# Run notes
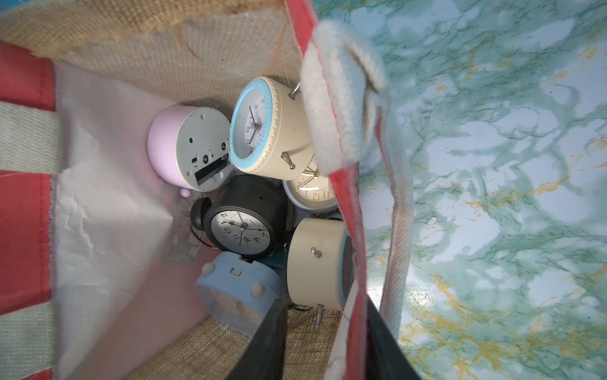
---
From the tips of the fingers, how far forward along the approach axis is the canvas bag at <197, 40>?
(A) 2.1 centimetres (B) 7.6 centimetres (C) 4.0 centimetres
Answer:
(B) 7.6 centimetres
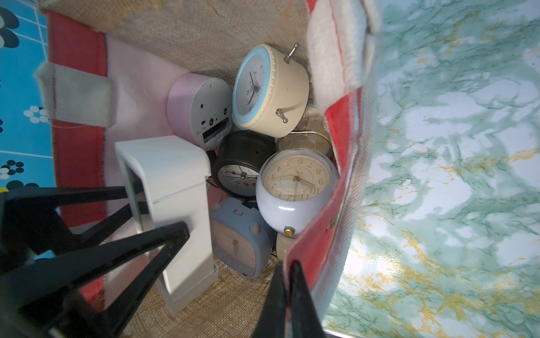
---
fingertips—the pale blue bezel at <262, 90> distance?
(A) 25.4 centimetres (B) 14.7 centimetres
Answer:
(B) 14.7 centimetres
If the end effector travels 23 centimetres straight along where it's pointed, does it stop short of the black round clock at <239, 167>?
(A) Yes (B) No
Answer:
(B) No
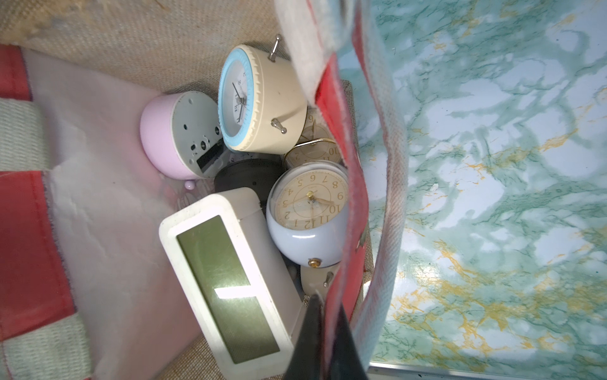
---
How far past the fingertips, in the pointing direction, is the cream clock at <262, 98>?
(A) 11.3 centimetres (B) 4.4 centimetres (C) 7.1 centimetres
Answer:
(A) 11.3 centimetres
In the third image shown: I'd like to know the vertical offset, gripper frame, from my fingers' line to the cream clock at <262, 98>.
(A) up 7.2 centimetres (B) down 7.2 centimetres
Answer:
(A) up 7.2 centimetres
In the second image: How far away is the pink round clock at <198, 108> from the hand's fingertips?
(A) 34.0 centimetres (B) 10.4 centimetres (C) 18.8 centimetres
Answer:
(C) 18.8 centimetres
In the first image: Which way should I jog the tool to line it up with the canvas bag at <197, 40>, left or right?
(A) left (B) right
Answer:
(A) left
